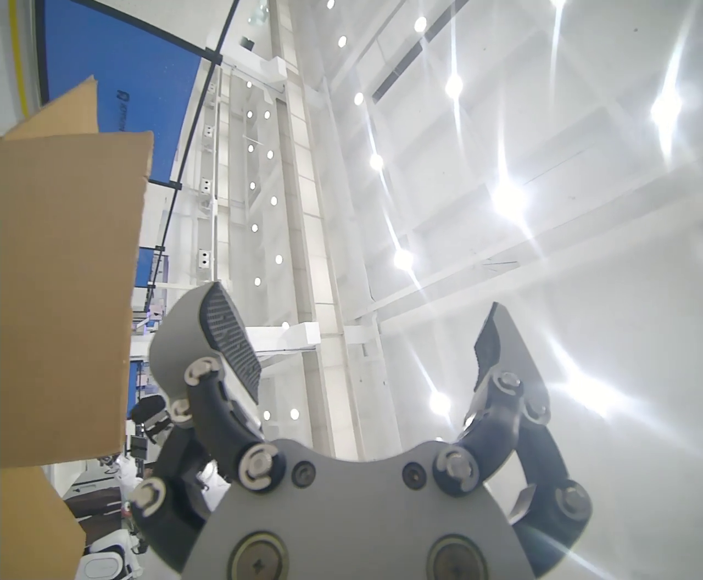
Of the spot at pixel [163, 77] and the spot at pixel [242, 94], the more remote from the camera is the spot at pixel [242, 94].
The additional distance from the camera to the spot at pixel [447, 159], beyond the spot at pixel [557, 122], is 3.3 feet.
The spot at pixel [544, 20] has a depth from the camera of 10.3 feet.
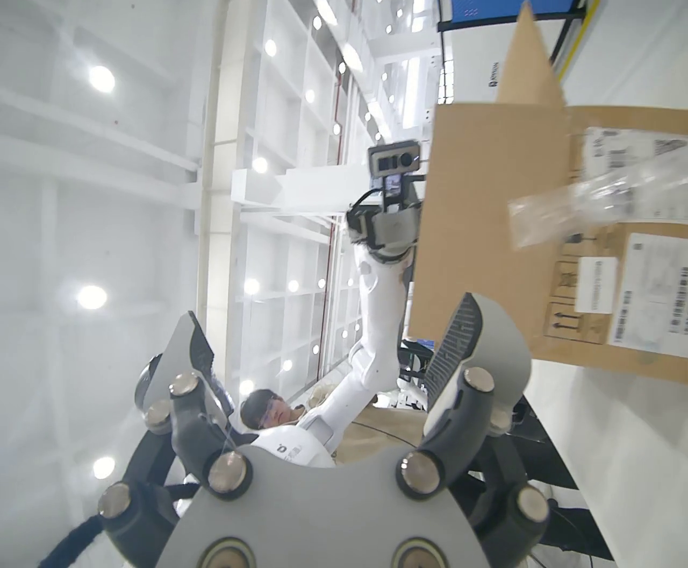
Of the spot at pixel [389, 305] and the spot at pixel [181, 324], the more remote from the camera is the spot at pixel [389, 305].
The additional distance from the camera to the spot at pixel [325, 94], beyond the spot at pixel [234, 91], is 5.2 feet.
The spot at pixel [442, 224] has a depth from the camera of 0.8 feet.
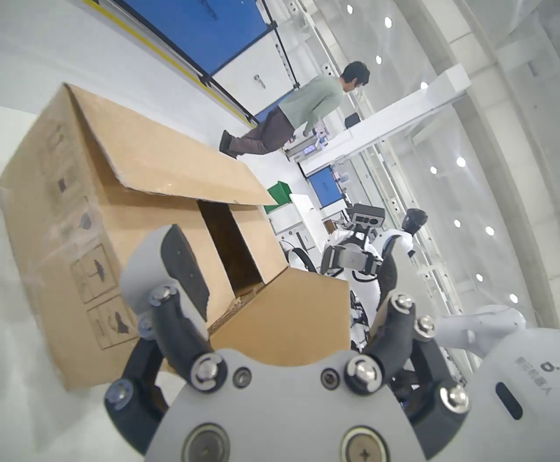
Of the spot at pixel [250, 225] and the spot at pixel [402, 107], the more remote from the camera is the spot at pixel [402, 107].
The spot at pixel [107, 93] has a depth from the camera of 4.0 feet.
